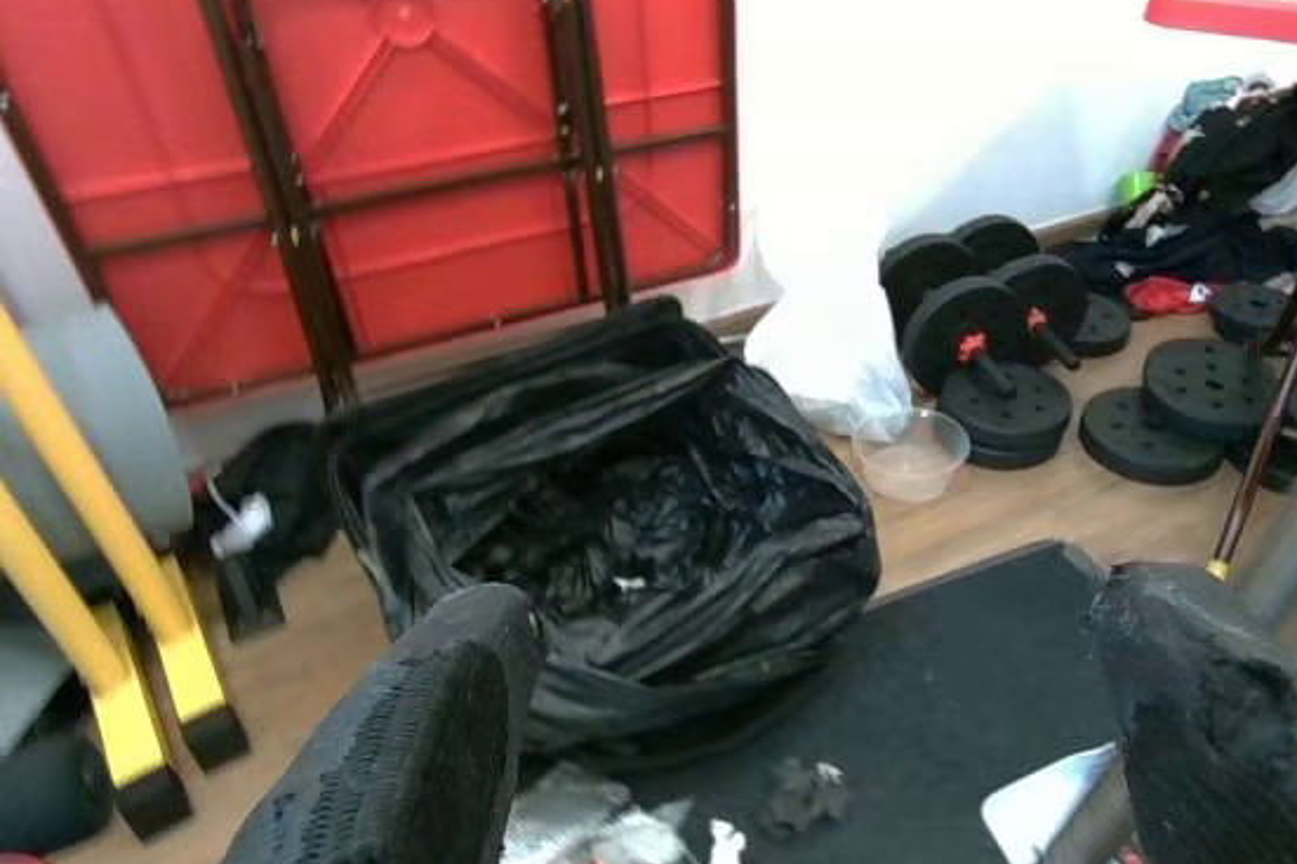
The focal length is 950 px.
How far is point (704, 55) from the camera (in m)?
1.30
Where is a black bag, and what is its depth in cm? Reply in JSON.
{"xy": [620, 472], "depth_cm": 116.7}
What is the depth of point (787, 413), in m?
1.09
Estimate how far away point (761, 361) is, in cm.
147.5
